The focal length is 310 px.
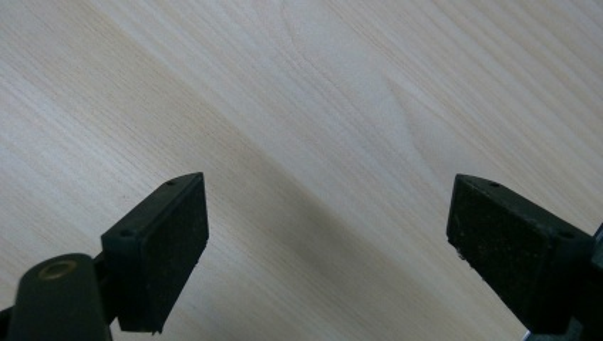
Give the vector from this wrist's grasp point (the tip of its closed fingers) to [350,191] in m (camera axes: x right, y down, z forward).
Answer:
(0.016, 0.004, 0.041)

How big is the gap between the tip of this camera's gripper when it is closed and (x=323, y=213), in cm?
4.2

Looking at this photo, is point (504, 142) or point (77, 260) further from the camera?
point (504, 142)

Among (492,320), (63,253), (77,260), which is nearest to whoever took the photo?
(77,260)

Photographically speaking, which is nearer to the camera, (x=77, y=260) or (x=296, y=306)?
(x=77, y=260)

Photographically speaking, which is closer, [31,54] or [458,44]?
[31,54]

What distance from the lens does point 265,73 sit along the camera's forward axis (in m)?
0.15

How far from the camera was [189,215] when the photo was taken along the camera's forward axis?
8.5 cm

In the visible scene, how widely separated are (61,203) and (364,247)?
141mm

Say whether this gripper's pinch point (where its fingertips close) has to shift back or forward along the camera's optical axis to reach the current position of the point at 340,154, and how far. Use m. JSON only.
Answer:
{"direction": "forward", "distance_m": 0.041}

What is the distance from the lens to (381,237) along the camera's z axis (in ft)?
0.51

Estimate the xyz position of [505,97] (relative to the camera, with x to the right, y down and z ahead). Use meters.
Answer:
(0.111, -0.039, 0.166)

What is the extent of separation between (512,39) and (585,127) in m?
0.07

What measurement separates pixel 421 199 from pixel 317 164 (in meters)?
0.06

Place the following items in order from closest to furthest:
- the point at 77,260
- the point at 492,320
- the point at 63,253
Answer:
the point at 77,260 < the point at 63,253 < the point at 492,320

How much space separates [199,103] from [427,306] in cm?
15.2

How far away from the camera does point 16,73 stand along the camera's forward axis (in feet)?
0.45

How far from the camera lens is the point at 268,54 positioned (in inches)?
5.92

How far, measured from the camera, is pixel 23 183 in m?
0.14

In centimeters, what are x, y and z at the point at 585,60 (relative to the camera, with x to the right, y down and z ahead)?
(16.0, -6.2, 17.3)

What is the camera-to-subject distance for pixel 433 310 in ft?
0.52

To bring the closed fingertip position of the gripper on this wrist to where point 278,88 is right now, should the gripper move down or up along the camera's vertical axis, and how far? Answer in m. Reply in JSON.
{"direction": "up", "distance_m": 0.046}

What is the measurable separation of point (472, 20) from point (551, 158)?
87 millimetres

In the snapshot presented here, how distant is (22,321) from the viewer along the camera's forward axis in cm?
4.9

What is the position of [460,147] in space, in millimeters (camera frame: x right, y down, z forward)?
(84, -12, 162)

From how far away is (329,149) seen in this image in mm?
153

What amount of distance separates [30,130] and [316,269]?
14.4cm
